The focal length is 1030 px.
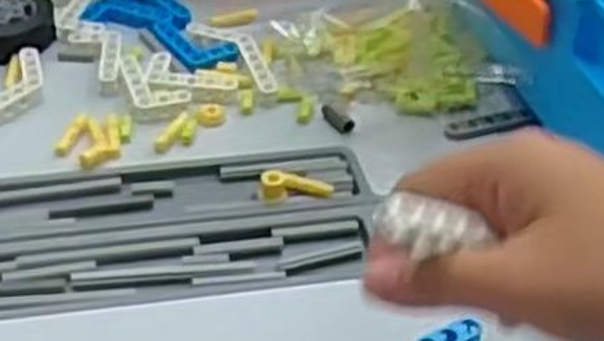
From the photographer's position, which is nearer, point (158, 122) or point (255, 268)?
point (255, 268)

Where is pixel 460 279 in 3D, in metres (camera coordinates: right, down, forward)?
(0.047, 0.032, 0.309)

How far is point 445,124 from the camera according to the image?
0.527m

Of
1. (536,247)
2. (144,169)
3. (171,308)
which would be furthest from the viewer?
(144,169)

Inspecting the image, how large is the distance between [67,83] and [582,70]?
25.7cm

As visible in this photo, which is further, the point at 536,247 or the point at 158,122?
the point at 158,122

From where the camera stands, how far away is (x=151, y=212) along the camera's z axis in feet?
1.535

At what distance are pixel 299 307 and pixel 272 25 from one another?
0.201 m

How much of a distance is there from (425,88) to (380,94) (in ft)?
0.077

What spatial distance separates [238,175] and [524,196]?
20.5cm

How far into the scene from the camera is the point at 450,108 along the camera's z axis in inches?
20.95

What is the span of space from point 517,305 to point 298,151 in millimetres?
218

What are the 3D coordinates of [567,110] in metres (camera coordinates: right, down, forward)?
(0.121, -0.028, 0.480)

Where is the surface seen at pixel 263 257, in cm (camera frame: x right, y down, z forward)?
(-1.7, 3.8, 44.7)

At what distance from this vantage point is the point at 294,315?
1.370 feet

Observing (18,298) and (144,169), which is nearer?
(18,298)

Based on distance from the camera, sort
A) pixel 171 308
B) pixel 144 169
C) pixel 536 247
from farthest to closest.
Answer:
pixel 144 169
pixel 171 308
pixel 536 247

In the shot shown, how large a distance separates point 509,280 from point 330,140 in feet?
0.728

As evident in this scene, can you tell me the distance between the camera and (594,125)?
0.460m

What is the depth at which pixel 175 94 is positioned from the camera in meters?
0.520

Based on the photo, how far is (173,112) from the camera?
0.514 metres

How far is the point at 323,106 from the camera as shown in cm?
52.3

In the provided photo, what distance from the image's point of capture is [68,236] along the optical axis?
17.72 inches
